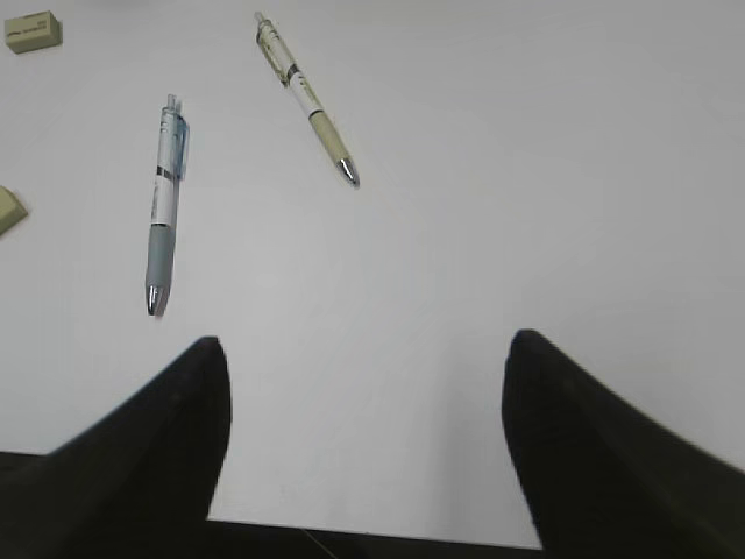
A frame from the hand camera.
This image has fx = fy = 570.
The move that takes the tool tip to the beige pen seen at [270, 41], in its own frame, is 6.0 cm to the left, 4.6 cm up and 31.2 cm forward.
